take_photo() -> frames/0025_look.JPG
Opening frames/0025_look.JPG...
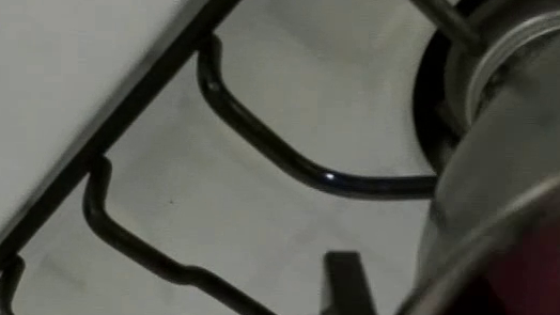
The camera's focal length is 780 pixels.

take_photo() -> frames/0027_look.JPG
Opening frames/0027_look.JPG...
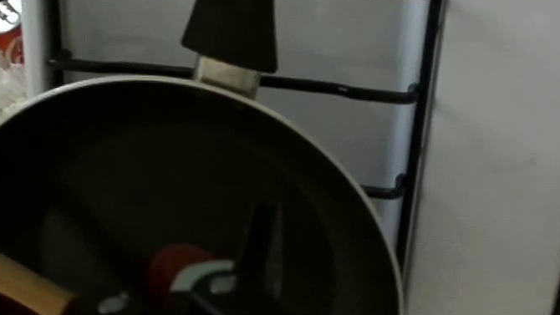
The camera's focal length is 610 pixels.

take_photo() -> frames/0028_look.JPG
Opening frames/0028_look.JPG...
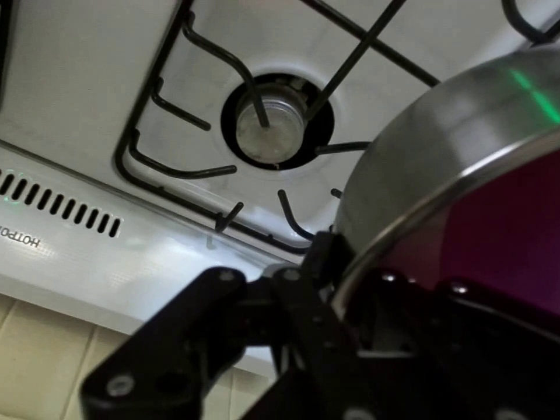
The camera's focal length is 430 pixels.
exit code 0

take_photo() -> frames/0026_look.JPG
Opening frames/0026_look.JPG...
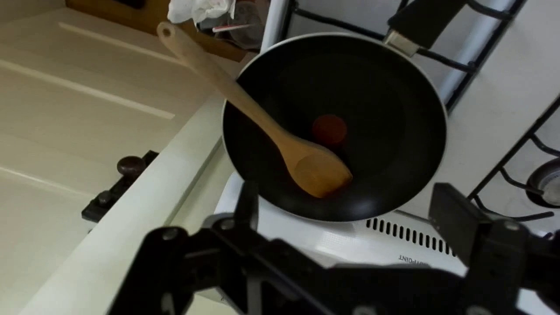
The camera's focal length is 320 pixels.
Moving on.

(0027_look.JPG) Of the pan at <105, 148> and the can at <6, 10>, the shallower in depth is the pan.
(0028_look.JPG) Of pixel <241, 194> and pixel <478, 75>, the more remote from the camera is pixel <241, 194>.
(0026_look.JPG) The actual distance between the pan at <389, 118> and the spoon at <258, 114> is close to 16.1 cm.
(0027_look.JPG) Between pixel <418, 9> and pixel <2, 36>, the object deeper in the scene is pixel <2, 36>.
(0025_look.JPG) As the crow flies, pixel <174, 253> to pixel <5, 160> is 7.3 cm.
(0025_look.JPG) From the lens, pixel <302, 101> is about 27.0 cm away.
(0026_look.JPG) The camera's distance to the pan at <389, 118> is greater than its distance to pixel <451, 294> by 30.9 cm.
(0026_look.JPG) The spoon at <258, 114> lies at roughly 37.0 cm from the camera.
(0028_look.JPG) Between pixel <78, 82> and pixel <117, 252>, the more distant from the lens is pixel <117, 252>.
